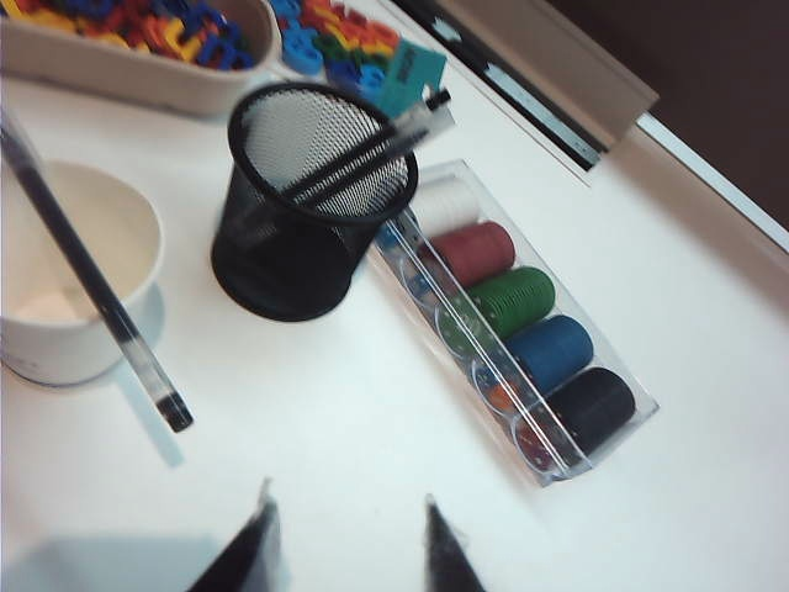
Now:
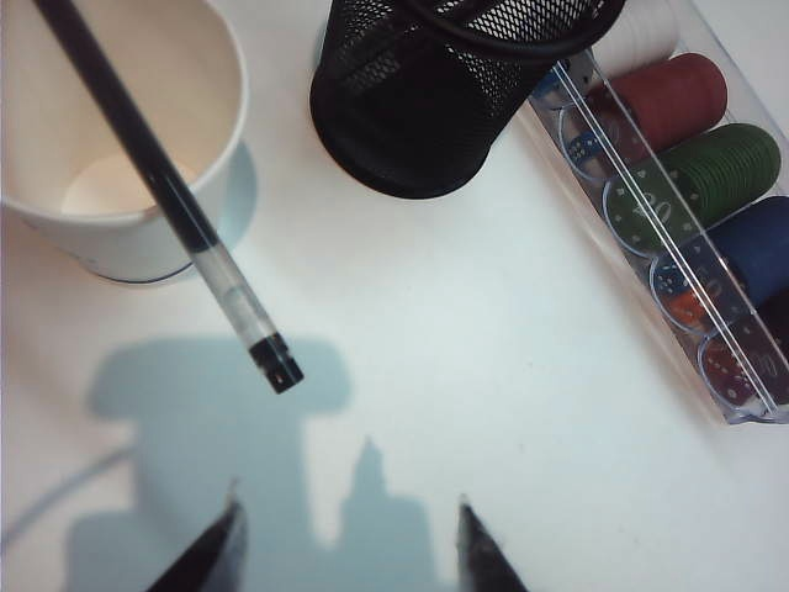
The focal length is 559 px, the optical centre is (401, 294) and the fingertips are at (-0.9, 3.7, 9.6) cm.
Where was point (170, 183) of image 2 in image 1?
[108, 297]
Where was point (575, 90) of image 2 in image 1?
[407, 245]
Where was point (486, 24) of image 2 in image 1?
[329, 205]
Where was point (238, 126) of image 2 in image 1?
[155, 268]
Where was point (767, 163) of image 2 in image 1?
[544, 292]
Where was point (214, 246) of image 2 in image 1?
[136, 338]
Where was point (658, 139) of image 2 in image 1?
[467, 278]
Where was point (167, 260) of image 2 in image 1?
[90, 364]
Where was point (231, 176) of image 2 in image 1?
[145, 307]
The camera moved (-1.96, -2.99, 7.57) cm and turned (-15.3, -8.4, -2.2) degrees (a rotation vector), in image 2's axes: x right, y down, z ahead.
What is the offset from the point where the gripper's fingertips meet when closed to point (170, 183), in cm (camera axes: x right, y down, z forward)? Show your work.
In image 1: (108, 297)
Lens distortion: small
Corrected for the turn = (108, 297) rotated by (15.3, 8.4, 2.2) degrees = (200, 139)
Shift in y = 139 − 183 = -44 px
Pixels from centre = 139 − 294 = -155 px
Depth = (focal length × move down − pixels from centre × move ahead) / shift = (559 × (-2.99) − (-155) × 7.57) / (-44) = (-1671.41 − (-1173.35)) / (-44) = -498.06 / (-44) = 11.3 cm
Right of the camera = (x − centre x) × depth / focal length = (170 − 401) × 11.3 / 559 = -4.7 cm
Down from the camera = (y − centre y) × depth / focal length = (183 − 294) × 11.3 / 559 = -2.2 cm
From the fingertips = (right, down, depth) − fingertips = (-4.7, -2.2, 11.3) − (-0.9, 3.7, 9.6) = (-3.8, -5.9, 1.7) cm
Between the fingers? no
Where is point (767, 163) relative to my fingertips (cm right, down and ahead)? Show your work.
In image 1: (544, 292)
Lens distortion: small
Corrected for the turn = (544, 292) rotated by (15.3, 8.4, 2.2) degrees = (646, 142)
Shift in x = 646 − 767 = -121 px
Pixels from centre = 646 − 401 = 245 px
Depth = (focal length × move right − pixels from centre × move ahead) / shift = (559 × (-1.96) − 245 × 7.57) / (-121) = (-1095.64 − 1854.65) / (-121) = -2950.29 / (-121) = 24.4 cm
Right of the camera = (x − centre x) × depth / focal length = (767 − 401) × 24.4 / 559 = 16.0 cm
Down from the camera = (y − centre y) × depth / focal length = (163 − 294) × 24.4 / 559 = -5.7 cm
From the fingertips = (right, down, depth) − fingertips = (16.0, -5.7, 24.4) − (-0.9, 3.7, 9.6) = (16.9, -9.4, 14.8) cm
Between the fingers? no
